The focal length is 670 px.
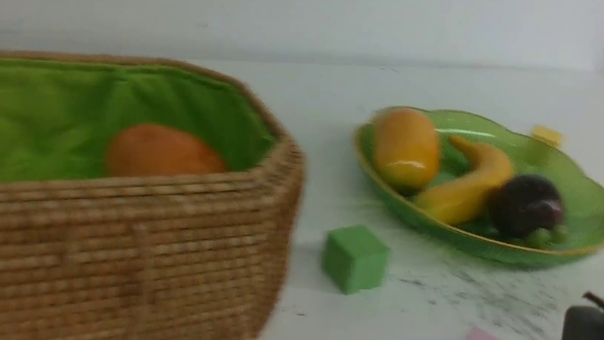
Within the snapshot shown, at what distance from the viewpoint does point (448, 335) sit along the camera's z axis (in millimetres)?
447

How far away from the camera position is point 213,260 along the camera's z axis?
356 mm

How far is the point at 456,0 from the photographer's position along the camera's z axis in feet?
3.067

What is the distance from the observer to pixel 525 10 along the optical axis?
99.5 cm

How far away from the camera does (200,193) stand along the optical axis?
337mm

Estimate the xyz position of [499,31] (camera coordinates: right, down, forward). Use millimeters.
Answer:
(298, -209, 1002)

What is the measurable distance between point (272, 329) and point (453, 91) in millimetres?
554

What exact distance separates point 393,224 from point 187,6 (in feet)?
1.255

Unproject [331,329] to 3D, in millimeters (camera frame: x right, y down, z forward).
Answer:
(19, 104, 434)

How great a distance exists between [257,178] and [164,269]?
0.065 m

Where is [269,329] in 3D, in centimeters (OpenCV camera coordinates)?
(-2.0, 10.0, 42.5)

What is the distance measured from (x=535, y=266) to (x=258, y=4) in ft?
1.527

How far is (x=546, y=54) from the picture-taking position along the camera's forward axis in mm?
1067

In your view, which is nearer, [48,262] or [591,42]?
[48,262]

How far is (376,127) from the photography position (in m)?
0.607

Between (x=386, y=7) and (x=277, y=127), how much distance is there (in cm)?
56.1

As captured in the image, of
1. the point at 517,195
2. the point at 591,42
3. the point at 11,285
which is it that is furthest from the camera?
the point at 591,42

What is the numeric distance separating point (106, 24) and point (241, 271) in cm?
48.0

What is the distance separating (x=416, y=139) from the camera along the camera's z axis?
23.01 inches

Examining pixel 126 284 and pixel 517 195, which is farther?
pixel 517 195

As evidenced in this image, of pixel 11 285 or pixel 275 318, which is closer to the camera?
pixel 11 285

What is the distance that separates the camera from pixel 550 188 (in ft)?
1.754

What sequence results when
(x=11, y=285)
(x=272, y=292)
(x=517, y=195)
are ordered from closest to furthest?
(x=11, y=285)
(x=272, y=292)
(x=517, y=195)
